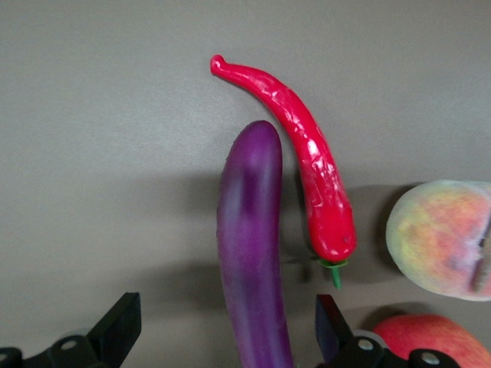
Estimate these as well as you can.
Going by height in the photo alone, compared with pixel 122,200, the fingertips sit lower.
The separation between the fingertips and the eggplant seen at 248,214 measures 4.8 cm.
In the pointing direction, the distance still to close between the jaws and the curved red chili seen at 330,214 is 3.6 cm.
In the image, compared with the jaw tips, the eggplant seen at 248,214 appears higher.
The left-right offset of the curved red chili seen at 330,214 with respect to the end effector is 6.5 cm to the right.
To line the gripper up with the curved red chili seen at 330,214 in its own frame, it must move 4.1 cm up.
